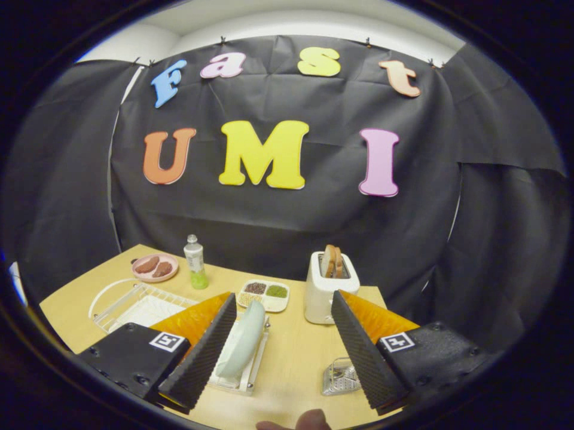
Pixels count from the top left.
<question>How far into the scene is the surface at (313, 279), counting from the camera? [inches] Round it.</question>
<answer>It's roughly 18 in from the lens.</answer>
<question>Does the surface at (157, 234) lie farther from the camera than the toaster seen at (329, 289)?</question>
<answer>Yes.</answer>
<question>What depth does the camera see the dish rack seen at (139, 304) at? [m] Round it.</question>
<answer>Somewhere near 0.38 m.</answer>
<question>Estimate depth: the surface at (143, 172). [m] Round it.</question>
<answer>I'd say 0.74 m.</answer>
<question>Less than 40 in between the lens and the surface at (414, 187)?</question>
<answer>Yes.</answer>
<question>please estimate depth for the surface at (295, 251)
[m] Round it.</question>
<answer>Close to 0.78 m.</answer>
